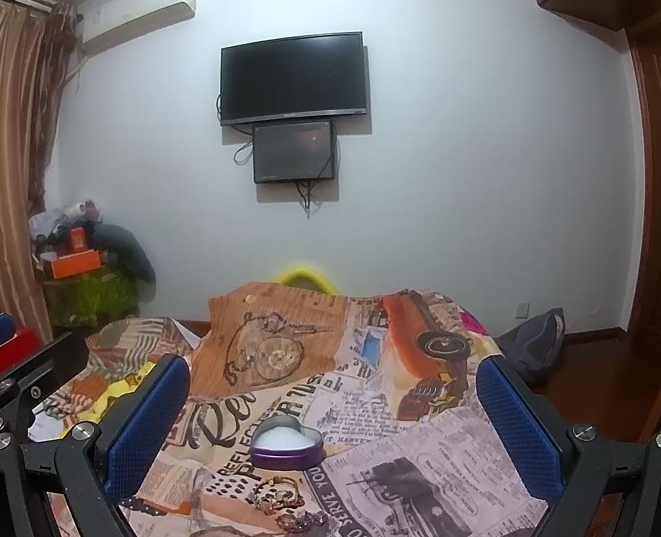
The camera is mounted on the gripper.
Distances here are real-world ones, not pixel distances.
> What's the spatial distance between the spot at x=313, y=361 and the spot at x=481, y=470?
Approx. 0.5 metres.
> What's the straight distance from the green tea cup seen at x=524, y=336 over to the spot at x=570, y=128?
I can't see the green tea cup here.
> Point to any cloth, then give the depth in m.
x=423, y=477, 0.4 metres
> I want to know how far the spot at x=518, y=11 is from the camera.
Approx. 1.3 metres.
